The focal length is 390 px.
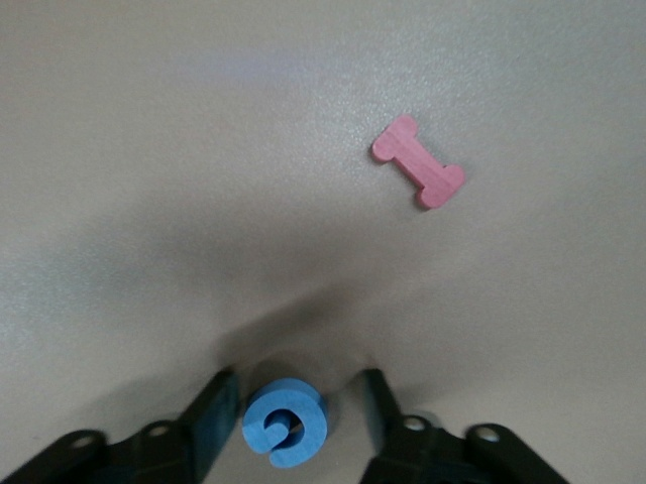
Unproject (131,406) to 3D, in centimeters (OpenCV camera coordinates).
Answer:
(-7.4, 6.3, 14.8)

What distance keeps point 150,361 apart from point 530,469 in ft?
0.415

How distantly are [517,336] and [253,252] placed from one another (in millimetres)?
104

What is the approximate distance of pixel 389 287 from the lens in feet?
0.474

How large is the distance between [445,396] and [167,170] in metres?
0.133

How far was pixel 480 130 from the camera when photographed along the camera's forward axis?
13.7 cm

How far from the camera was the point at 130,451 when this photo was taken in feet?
0.356

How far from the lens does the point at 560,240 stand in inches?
5.65

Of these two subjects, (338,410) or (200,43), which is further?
(338,410)

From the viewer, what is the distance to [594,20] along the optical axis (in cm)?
13.1

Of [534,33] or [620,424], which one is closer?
[534,33]

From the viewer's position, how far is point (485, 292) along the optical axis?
14.6 centimetres

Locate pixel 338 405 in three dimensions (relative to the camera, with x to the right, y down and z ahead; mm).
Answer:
(5, 63, 152)

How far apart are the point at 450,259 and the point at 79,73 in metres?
0.144

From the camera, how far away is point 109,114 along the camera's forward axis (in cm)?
13.2

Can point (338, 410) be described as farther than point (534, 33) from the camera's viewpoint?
Yes

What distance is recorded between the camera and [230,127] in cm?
13.4
